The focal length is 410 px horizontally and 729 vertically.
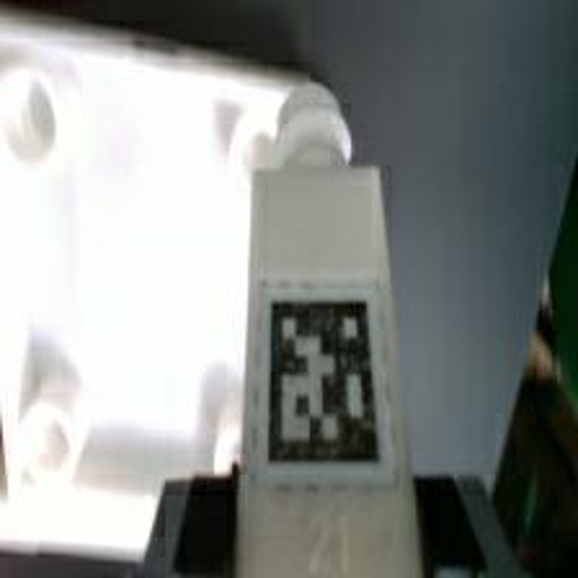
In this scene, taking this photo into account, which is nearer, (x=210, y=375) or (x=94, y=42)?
(x=94, y=42)

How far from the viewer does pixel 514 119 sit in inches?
9.77

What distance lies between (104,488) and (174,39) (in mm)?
160

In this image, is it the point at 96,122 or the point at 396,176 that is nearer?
the point at 96,122

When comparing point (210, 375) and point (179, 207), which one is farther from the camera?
point (210, 375)

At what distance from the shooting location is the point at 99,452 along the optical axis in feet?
0.900

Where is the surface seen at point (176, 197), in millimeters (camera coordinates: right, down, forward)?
(-68, -29, 240)

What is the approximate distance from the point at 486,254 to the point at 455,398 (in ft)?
0.207

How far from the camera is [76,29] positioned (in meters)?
0.218

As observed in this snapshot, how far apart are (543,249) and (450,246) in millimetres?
63

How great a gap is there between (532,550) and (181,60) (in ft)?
4.323

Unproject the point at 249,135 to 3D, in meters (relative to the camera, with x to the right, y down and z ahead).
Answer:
(-0.025, -0.048, 0.232)

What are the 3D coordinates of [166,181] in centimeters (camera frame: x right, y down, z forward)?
(-7.4, -3.4, 23.7)

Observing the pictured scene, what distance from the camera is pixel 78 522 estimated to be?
25.7cm

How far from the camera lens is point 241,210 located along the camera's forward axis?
0.801ft

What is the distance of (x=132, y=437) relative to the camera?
10.88 inches

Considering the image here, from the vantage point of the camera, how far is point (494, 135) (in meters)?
0.250

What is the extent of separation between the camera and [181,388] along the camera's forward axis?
27.0 cm

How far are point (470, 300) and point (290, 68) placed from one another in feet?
0.488

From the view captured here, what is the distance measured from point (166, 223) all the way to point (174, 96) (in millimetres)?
42

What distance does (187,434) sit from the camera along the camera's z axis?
0.279 m
